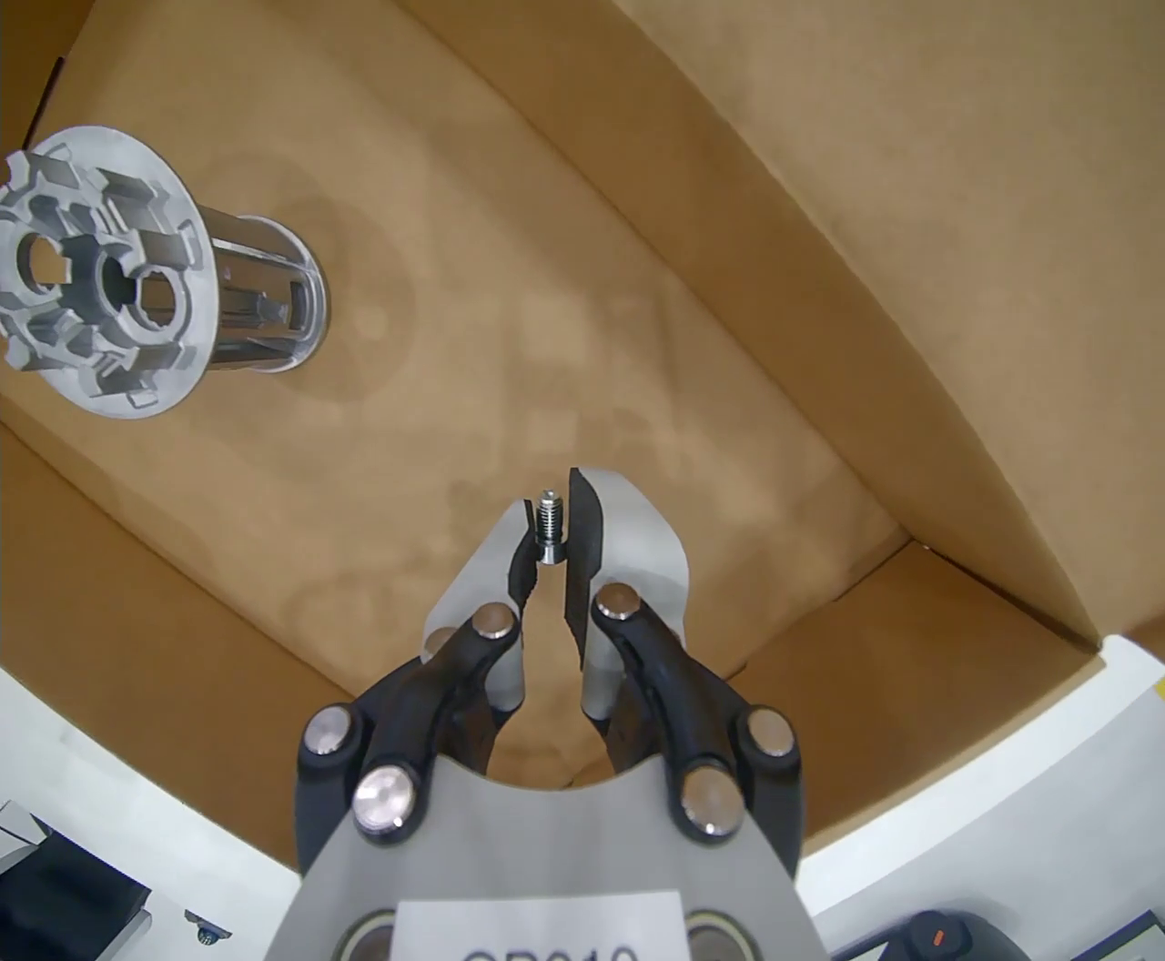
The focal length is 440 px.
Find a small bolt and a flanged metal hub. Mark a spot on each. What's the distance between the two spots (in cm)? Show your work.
Small bolt: at (551, 526), depth ≈ 11.4 cm
Flanged metal hub: at (136, 280), depth ≈ 8.2 cm
Difference in the image plane ≈ 9.7 cm
Depth difference = 11.4 − 8.2 = 3.2 cm
Distance = √(difference in the image plane² + depth difference²) = √(9.7² + 3.2²) = 10.2 cm
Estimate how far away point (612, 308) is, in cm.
12.8
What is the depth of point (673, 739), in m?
0.063
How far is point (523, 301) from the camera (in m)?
0.129
